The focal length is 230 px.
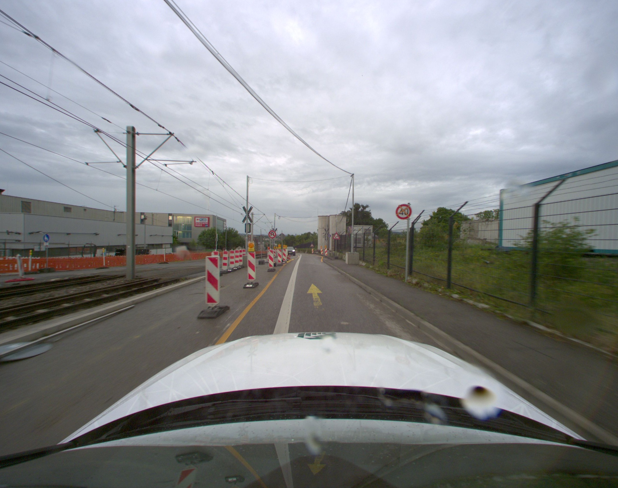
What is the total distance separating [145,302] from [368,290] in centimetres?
632

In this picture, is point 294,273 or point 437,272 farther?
point 294,273

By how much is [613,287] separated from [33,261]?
31.5 metres

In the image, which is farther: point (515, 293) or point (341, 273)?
point (341, 273)

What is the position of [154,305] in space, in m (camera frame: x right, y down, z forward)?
(-3.85, 1.53, 5.95)

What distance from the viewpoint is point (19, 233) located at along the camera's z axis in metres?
30.5

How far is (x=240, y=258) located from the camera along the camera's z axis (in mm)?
16174

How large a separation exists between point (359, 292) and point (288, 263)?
14.1 meters

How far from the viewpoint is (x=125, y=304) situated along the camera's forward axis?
19.6 ft

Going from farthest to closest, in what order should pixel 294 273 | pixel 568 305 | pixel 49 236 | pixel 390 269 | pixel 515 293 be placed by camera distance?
pixel 49 236, pixel 294 273, pixel 390 269, pixel 515 293, pixel 568 305

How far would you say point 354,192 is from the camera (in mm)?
17565

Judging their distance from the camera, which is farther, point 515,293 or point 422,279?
point 422,279

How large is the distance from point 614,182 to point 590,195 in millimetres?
651

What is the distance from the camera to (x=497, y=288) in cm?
570

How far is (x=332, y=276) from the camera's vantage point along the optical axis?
11.3 metres

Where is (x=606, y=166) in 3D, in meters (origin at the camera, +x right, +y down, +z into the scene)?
(9.17, -2.37, 6.99)

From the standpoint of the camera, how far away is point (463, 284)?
7.17m

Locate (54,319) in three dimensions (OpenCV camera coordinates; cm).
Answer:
(-509, 149, 481)

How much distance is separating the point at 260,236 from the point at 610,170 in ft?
62.4

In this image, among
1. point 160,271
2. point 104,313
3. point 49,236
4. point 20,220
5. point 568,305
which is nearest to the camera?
point 568,305

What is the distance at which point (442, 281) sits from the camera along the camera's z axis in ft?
24.0

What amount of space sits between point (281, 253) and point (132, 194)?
32.1 ft

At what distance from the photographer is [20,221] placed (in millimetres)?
30615
